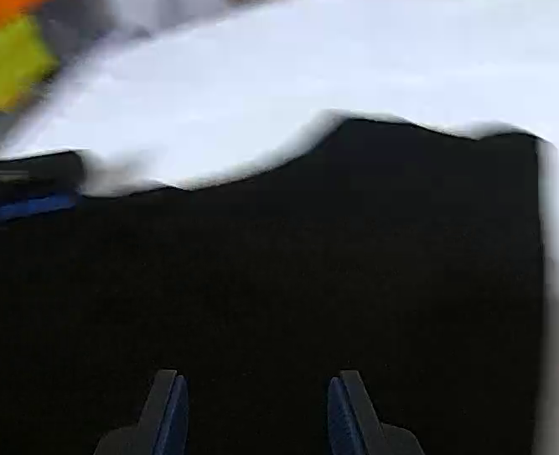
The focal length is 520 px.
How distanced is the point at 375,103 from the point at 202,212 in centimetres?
12.6

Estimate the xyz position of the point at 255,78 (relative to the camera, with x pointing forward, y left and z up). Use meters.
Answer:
(0.401, 0.019, 0.119)

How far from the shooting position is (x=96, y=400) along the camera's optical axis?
0.655ft

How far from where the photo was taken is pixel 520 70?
27.6 cm

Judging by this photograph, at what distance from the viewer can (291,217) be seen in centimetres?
23.8

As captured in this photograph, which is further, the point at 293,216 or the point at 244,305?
the point at 293,216

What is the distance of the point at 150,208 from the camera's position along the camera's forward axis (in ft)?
0.94

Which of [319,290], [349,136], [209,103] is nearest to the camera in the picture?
[319,290]

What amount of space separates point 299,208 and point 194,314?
7.0 cm

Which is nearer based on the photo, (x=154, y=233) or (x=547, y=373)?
(x=547, y=373)

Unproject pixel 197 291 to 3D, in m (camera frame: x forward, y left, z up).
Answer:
(0.223, 0.036, -0.028)

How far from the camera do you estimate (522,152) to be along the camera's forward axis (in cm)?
21.3

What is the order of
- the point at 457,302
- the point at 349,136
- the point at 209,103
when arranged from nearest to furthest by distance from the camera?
the point at 457,302 → the point at 349,136 → the point at 209,103

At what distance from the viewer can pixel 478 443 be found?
0.440 feet

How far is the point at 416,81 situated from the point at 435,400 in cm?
21.8

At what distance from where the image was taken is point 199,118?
0.39 metres

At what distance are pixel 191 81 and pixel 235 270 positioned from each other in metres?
0.29

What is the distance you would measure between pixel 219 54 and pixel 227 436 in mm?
397

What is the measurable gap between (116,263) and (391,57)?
23.0cm

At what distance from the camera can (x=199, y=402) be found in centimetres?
18.1

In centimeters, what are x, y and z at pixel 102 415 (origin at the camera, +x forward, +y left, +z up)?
(19.3, 7.2, -7.7)

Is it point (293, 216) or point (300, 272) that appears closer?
point (300, 272)

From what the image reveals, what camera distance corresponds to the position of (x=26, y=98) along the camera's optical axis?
646 millimetres
